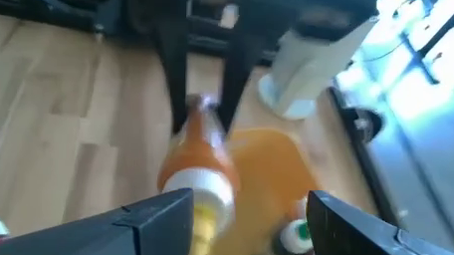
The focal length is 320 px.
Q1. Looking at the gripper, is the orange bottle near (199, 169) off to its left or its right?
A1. Left.

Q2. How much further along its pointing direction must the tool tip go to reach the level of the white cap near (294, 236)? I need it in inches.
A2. 5.9 inches.

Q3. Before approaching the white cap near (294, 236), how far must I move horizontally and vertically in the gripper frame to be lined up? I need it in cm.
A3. Right by 5.3 centimetres, down by 12.3 centimetres.

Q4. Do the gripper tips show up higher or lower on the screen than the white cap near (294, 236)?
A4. Higher.

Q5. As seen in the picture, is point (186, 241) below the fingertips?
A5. Yes.

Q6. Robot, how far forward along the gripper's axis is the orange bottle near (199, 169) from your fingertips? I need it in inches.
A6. 0.7 inches.

